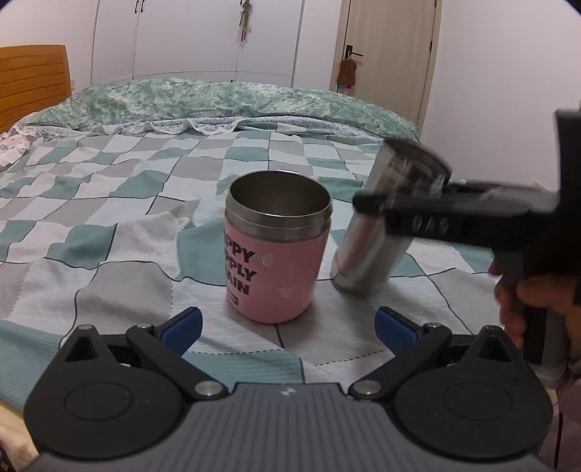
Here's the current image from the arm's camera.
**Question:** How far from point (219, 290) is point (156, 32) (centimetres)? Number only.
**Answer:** 227

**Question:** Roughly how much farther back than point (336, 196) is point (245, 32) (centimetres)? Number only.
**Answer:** 109

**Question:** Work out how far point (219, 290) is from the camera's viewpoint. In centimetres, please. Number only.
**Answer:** 25

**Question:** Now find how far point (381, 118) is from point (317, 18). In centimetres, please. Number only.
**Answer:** 134

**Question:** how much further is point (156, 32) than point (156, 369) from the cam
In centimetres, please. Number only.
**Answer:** 137

